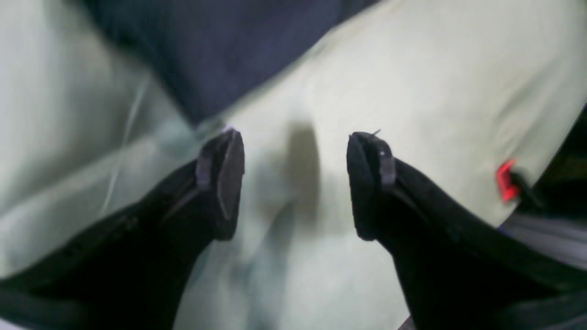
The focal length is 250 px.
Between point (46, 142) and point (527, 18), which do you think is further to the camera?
point (527, 18)

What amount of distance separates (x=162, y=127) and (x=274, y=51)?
71 millimetres

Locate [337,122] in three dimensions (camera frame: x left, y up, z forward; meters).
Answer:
(-0.024, 0.028, 0.156)

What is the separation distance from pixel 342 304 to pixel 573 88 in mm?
332

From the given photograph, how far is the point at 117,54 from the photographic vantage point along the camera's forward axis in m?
0.112

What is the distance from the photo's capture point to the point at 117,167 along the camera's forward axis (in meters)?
0.118

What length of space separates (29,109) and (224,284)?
123 millimetres

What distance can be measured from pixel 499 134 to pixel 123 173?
0.281 m

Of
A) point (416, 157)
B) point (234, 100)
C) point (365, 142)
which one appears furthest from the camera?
point (416, 157)

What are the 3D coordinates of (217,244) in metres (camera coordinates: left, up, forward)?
(0.045, -0.043, 0.140)

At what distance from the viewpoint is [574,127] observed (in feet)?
0.911

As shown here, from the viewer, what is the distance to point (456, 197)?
20.8 cm

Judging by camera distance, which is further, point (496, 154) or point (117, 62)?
point (496, 154)

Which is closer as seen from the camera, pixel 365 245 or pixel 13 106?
pixel 13 106

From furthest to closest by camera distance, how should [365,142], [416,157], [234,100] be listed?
[416,157] → [234,100] → [365,142]

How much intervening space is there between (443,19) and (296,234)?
0.604 feet

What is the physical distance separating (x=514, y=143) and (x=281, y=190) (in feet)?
0.759

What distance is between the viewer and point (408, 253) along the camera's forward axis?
2.92 inches

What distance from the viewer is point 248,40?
13.2 cm

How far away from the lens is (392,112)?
0.559ft

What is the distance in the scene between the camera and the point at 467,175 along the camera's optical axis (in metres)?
0.209

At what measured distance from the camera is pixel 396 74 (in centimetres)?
16.8

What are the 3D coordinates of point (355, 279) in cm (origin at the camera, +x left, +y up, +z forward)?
(-4.0, -7.9, 17.6)
